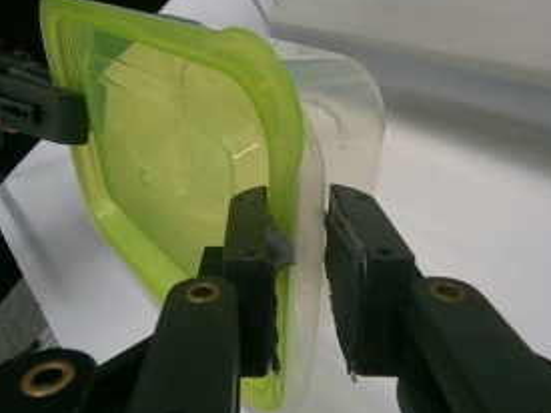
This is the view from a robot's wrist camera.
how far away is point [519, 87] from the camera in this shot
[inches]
9.2 inches.
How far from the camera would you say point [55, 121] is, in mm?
190 millimetres.
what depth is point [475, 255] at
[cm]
20.3 centimetres.
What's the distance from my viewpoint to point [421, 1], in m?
0.279 metres.
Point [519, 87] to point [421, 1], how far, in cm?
8.9 centimetres.
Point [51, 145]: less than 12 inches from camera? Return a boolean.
False
